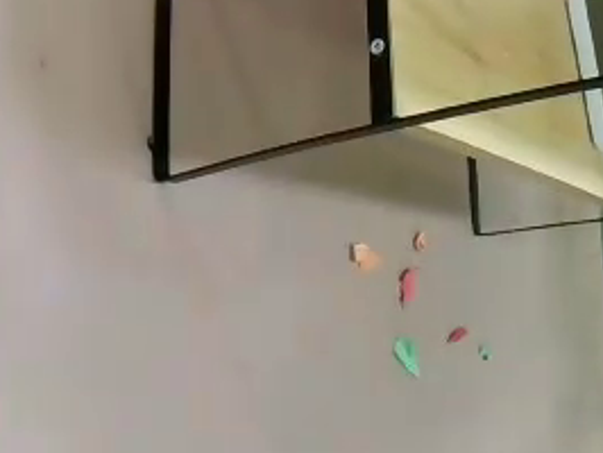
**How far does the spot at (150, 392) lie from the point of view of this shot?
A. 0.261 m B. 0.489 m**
B

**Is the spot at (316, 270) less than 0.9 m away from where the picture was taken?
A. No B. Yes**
B

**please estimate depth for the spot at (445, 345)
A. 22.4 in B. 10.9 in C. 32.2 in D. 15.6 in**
C

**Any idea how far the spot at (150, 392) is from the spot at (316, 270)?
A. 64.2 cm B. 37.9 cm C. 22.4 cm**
C

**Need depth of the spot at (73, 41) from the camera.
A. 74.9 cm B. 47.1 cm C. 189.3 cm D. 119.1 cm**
B

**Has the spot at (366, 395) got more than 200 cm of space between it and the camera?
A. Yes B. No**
B

